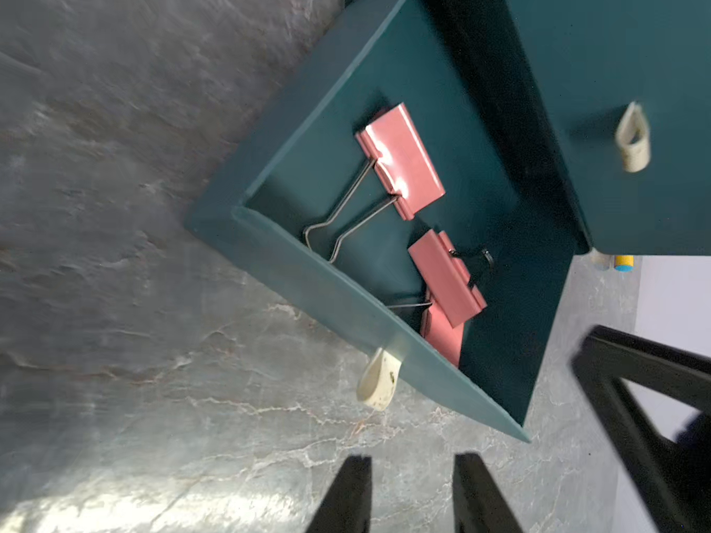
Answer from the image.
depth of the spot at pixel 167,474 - 5 in
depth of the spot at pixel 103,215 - 5 in
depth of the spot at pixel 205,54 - 6 in
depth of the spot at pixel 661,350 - 4 in
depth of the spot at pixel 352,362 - 7 in
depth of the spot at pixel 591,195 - 7 in
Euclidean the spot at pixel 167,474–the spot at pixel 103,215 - 3 in
